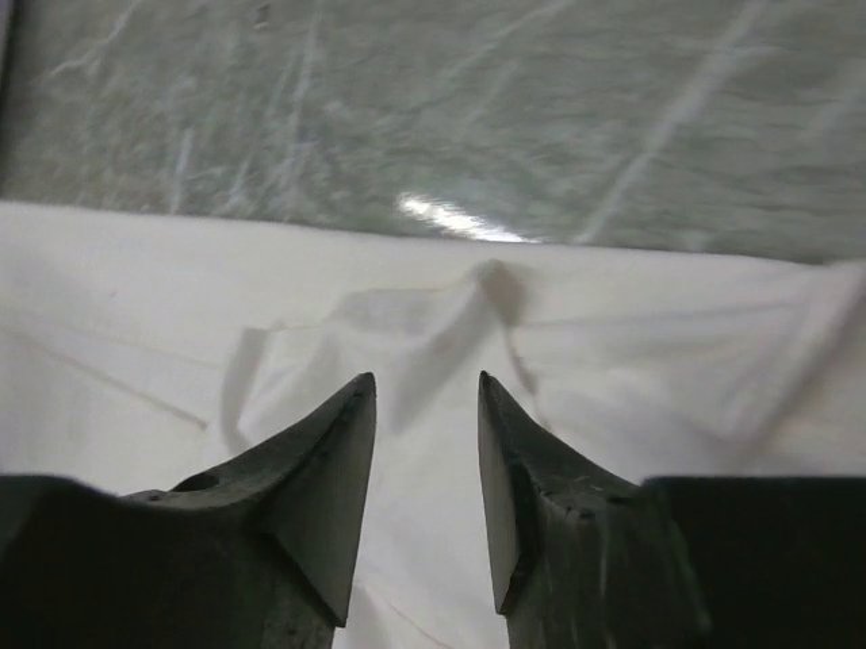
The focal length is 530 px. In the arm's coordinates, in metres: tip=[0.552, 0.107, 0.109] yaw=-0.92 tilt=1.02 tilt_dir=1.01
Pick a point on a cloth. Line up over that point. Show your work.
Cloth: at (167, 341)
Where the gripper would land: (537, 374)
Gap right in the picture: about -0.253 m
Gap up in the picture: about 0.016 m
Picture right, in the arm's axes = (cos(yaw), sin(yaw)) = (cos(-0.92), sin(-0.92)) = (0.606, -0.796)
Picture up, in the arm's axes = (-sin(yaw), cos(yaw)) = (0.796, 0.606)
Move = gap right * picture right + gap up * picture up = -0.253 * (0.606, -0.796) + 0.016 * (0.796, 0.606) = (-0.141, 0.211) m
Target = tip + move = (0.552, 0.107) + (-0.141, 0.211) = (0.411, 0.318) m
Distance to move = sqrt((-0.141)^2 + 0.211^2) = 0.254 m
Lined up already (within 0.02 m)? 0.254 >= 0.02, so no
